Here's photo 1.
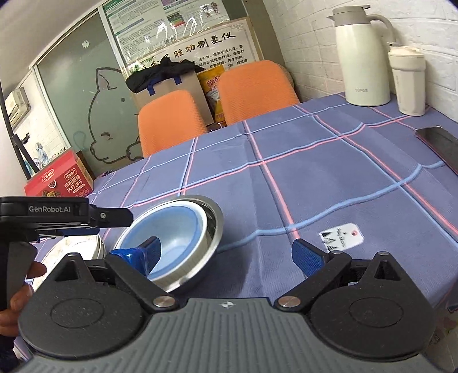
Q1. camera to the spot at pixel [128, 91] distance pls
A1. approximately 54 in

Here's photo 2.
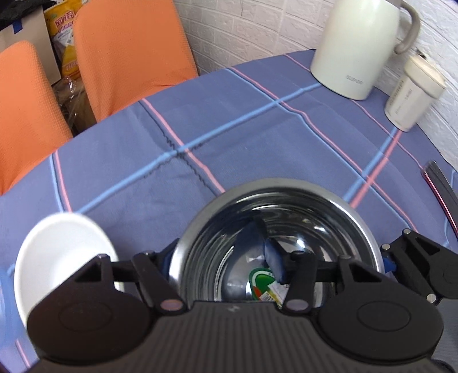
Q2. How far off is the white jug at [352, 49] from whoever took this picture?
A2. approximately 10 in

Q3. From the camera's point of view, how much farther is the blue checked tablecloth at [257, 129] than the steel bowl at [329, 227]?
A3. approximately 4 in

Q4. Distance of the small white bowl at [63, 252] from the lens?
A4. approximately 5 in

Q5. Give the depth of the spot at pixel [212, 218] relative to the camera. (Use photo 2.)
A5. approximately 5 in

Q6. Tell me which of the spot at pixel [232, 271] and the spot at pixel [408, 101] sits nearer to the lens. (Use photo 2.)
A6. the spot at pixel [232, 271]

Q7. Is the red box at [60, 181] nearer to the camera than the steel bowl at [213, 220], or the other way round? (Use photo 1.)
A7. the steel bowl

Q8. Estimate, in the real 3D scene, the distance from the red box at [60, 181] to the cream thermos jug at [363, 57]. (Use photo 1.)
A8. approximately 36 in

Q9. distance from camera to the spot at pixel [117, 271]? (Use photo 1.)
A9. approximately 3 in

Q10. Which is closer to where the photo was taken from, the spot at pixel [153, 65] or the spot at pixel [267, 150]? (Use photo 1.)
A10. the spot at pixel [267, 150]

